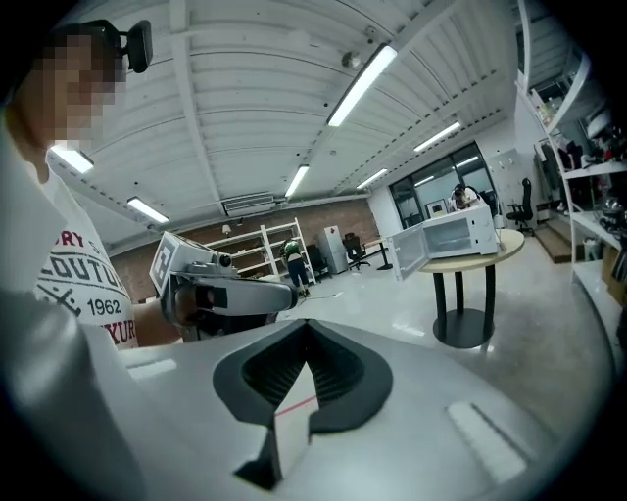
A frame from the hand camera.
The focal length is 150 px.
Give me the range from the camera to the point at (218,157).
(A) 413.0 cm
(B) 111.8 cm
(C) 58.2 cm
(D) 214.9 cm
(D) 214.9 cm
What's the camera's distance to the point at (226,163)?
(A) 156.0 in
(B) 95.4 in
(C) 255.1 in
(B) 95.4 in
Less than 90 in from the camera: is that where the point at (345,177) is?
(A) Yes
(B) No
(B) No
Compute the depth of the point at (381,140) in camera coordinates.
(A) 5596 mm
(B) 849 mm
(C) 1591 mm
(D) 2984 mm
(D) 2984 mm
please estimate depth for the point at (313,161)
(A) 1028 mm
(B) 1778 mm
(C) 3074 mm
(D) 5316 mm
(C) 3074 mm
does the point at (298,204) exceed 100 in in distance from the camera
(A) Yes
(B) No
(A) Yes
